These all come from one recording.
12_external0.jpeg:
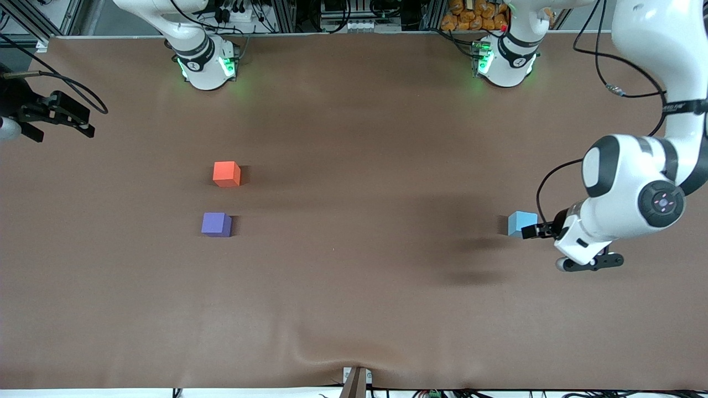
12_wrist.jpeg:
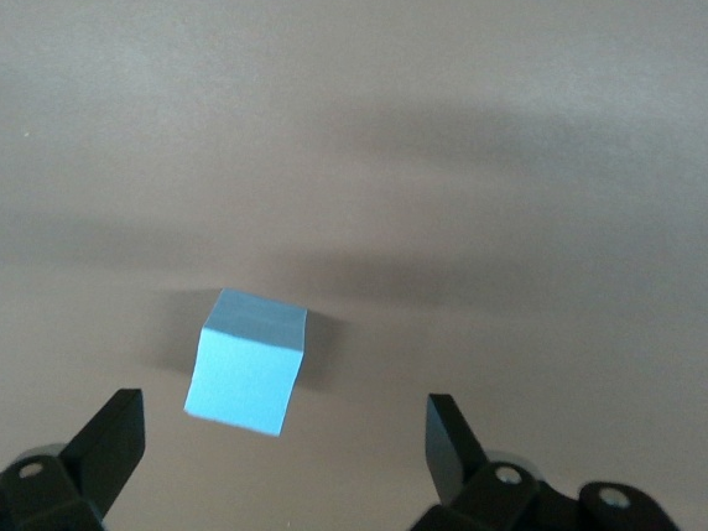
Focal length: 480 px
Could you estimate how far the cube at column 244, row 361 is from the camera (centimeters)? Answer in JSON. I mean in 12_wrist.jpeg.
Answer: {"value_cm": 27.4}
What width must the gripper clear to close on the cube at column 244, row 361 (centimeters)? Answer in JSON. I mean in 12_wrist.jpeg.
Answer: {"value_cm": 6.0}
